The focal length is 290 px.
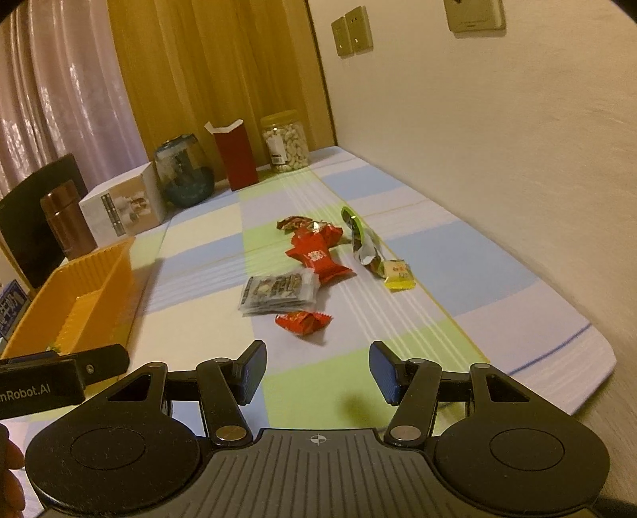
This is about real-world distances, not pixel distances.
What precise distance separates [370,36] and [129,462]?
0.57m

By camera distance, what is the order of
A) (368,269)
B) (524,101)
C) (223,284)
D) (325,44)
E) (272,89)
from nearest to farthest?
1. (524,101)
2. (368,269)
3. (223,284)
4. (325,44)
5. (272,89)

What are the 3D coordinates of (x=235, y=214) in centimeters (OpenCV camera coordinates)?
(-15.6, -11.5, 53.9)

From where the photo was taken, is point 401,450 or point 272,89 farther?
point 272,89

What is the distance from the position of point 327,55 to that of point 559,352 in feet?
2.46

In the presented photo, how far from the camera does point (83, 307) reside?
0.40 meters

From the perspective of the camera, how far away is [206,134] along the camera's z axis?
0.66 m

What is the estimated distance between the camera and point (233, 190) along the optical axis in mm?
647

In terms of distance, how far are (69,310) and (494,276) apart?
650 millimetres

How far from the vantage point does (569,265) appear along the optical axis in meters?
0.21

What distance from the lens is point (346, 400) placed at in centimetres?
20.8

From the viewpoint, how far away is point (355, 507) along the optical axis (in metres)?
0.04

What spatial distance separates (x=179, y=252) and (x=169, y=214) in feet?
0.77

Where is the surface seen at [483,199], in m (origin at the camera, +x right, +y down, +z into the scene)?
(0.203, -0.093, 0.314)

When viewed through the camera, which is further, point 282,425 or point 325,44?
point 325,44

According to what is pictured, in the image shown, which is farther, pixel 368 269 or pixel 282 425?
pixel 368 269

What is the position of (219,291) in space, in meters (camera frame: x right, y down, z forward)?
(-0.122, 0.019, 0.354)

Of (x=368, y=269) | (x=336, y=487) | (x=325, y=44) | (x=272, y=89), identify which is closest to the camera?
(x=336, y=487)

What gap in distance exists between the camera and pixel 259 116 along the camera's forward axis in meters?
0.68

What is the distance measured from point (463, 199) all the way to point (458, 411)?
0.961 feet

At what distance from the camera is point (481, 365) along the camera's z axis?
0.08 m

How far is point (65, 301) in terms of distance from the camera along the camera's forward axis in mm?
398

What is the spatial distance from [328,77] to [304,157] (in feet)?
0.79
